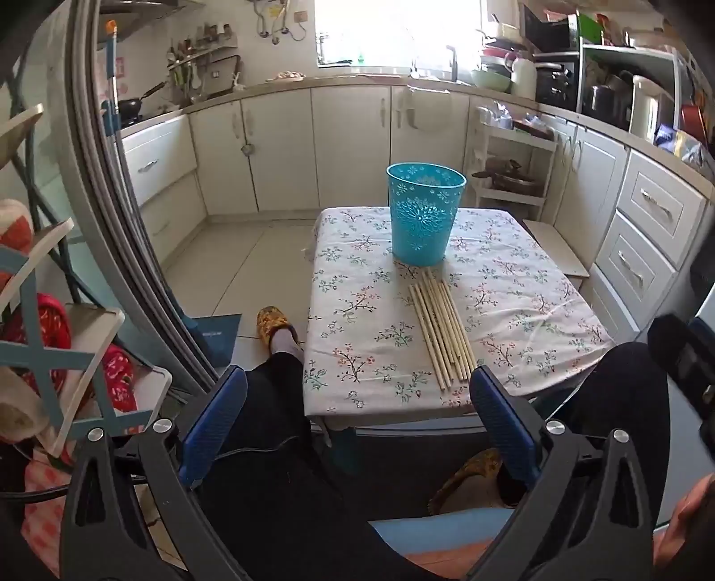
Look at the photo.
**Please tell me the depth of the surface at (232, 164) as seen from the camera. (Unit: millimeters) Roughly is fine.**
approximately 1285 mm

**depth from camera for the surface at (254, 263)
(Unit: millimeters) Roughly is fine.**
approximately 1244 mm

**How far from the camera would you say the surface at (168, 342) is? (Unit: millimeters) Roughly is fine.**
approximately 485 mm

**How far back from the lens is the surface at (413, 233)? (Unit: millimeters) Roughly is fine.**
approximately 446 mm

